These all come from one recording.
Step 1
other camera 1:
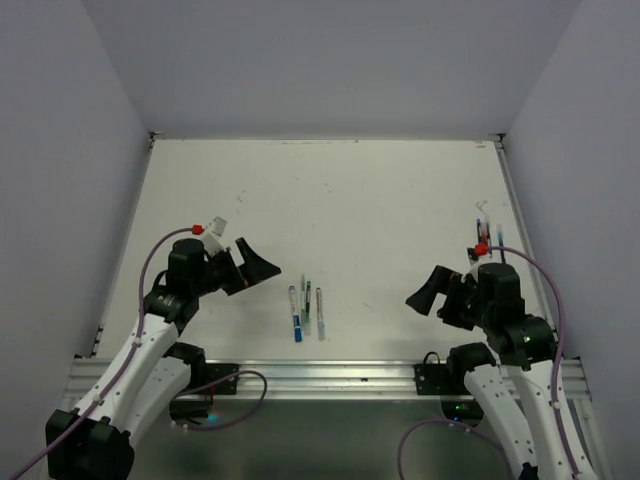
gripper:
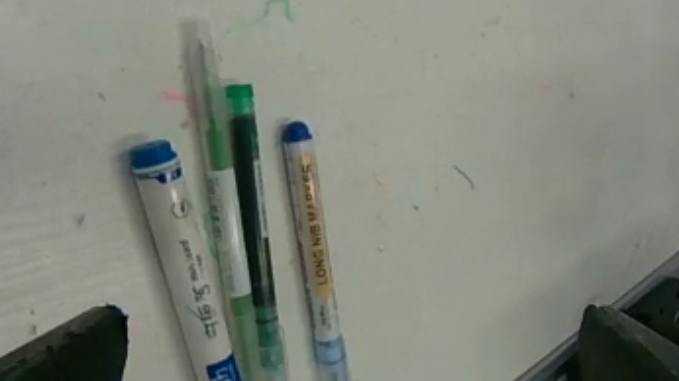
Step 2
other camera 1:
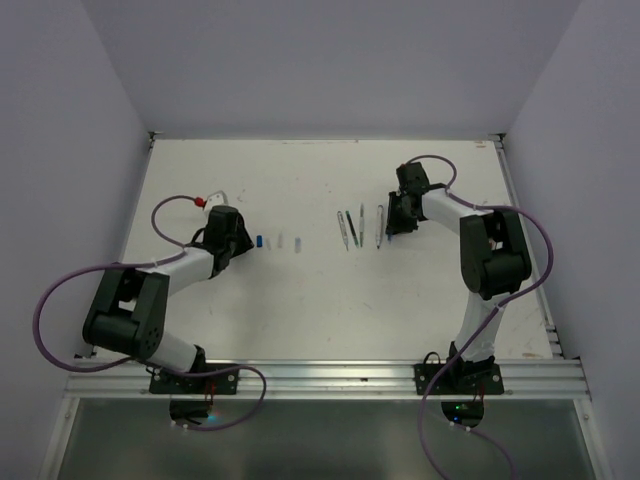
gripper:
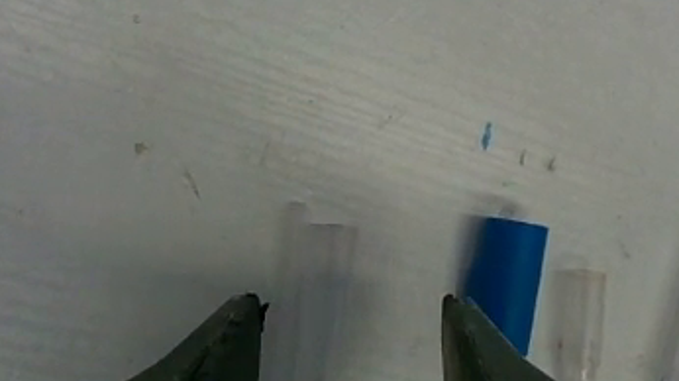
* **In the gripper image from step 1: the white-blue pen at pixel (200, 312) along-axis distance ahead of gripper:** 6cm
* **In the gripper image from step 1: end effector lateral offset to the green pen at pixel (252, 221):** Left 5cm
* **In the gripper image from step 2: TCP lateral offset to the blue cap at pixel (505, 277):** Right 3cm
